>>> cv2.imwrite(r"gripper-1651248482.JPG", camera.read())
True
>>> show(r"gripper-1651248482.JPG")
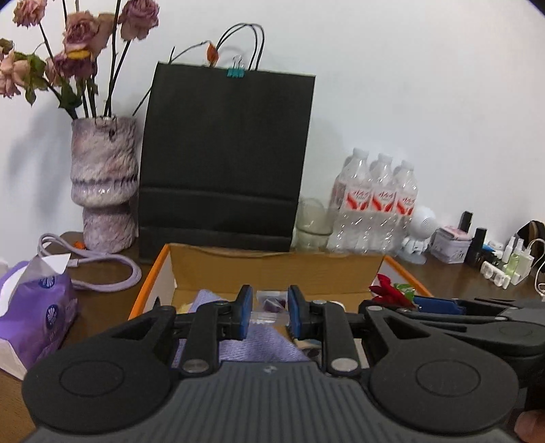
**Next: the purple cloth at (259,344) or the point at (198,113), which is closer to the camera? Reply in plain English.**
Of the purple cloth at (259,344) and the point at (198,113), the lower depth value goes to the purple cloth at (259,344).

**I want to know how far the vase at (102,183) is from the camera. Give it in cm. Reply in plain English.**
Looking through the camera, the vase at (102,183) is about 34.3 cm away.

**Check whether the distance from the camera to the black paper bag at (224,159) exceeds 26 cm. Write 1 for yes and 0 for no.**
1

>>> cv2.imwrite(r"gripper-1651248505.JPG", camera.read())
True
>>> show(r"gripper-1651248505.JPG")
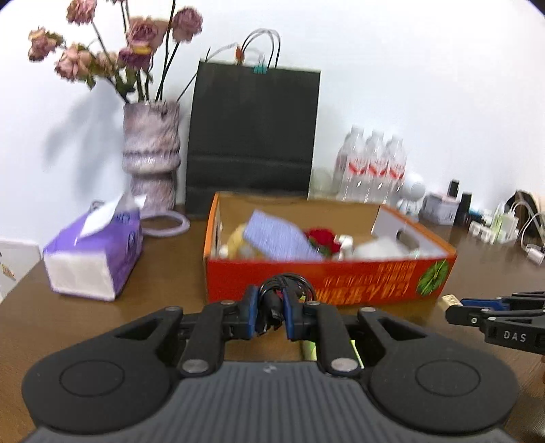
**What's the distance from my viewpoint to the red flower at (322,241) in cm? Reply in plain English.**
The range from the camera to the red flower at (322,241) is 34.5 cm.

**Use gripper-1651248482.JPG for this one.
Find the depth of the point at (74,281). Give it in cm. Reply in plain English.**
The depth of the point at (74,281) is 28.7 cm.

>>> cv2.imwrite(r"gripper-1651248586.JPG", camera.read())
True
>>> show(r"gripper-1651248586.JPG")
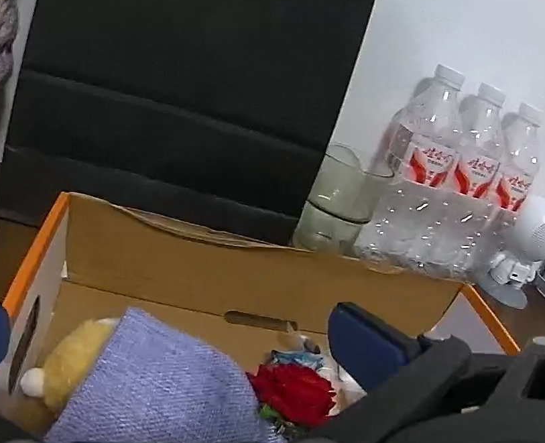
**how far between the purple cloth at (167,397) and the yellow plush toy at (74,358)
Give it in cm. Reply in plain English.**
The purple cloth at (167,397) and the yellow plush toy at (74,358) are 5.8 cm apart.

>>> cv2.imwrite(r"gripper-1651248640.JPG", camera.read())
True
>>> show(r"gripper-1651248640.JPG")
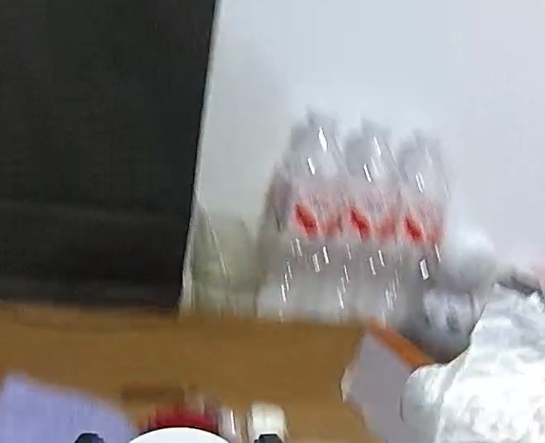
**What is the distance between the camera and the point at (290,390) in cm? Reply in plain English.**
From where the picture was taken, the point at (290,390) is about 48.5 cm away.

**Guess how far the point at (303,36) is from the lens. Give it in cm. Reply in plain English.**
The distance from the camera to the point at (303,36) is 62.1 cm.

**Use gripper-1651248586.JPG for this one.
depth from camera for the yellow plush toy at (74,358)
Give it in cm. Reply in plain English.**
The camera sees the yellow plush toy at (74,358) at a depth of 22.5 cm.

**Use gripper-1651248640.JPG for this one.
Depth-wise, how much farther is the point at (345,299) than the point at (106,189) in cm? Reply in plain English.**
Subtracting the depth of the point at (106,189) from that of the point at (345,299) gives 19.1 cm.

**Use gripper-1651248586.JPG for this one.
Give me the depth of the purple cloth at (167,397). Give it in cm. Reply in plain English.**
In camera coordinates, the purple cloth at (167,397) has a depth of 20.0 cm.

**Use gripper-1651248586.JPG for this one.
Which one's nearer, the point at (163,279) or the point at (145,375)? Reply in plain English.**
Between the point at (145,375) and the point at (163,279), the nearer to the camera turns out to be the point at (145,375).

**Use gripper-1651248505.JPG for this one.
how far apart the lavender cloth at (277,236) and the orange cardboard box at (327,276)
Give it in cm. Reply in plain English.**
In the real scene, the lavender cloth at (277,236) and the orange cardboard box at (327,276) are separated by 7.8 cm, point to point.

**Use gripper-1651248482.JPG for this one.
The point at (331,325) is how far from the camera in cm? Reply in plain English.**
The photo places the point at (331,325) at a depth of 8.4 cm.

